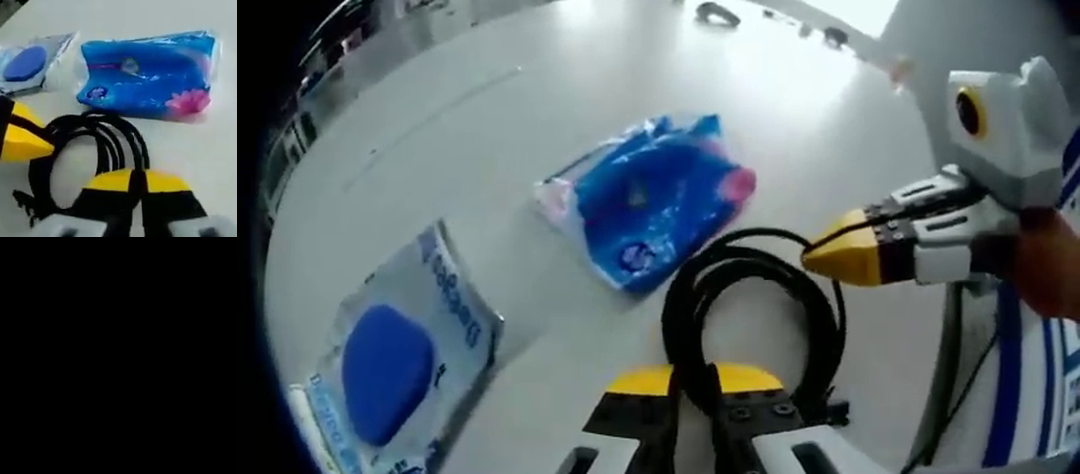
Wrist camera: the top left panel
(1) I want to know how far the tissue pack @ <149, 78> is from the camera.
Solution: about 18.0 cm
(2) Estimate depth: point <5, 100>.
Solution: about 16.7 cm
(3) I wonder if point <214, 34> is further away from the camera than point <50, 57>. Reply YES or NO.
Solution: NO
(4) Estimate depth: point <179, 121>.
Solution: about 15.7 cm
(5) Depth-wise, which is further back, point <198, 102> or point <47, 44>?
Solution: point <47, 44>
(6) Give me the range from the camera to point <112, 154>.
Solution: about 16.4 cm
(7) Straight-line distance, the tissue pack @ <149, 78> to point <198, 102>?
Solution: about 5.6 cm
